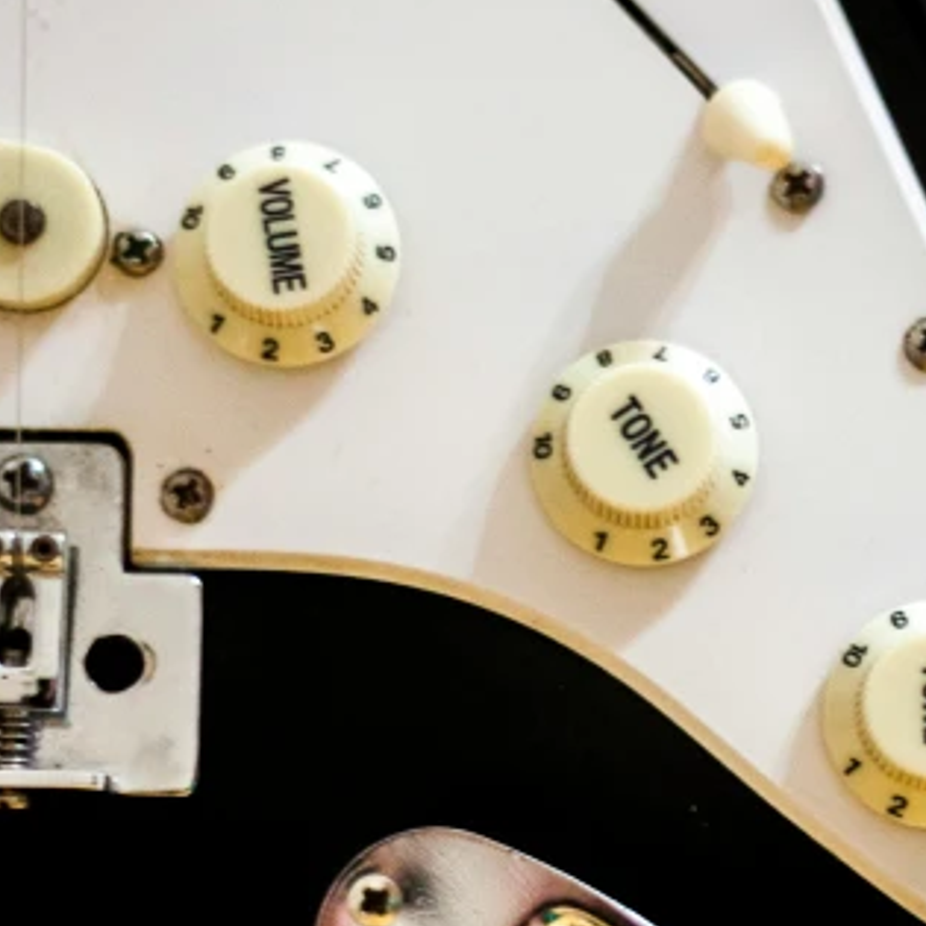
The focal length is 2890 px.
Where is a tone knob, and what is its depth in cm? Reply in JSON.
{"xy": [645, 454], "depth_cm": 30.4}
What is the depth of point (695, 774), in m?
0.307
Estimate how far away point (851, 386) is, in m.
0.311
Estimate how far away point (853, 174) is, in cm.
31.3
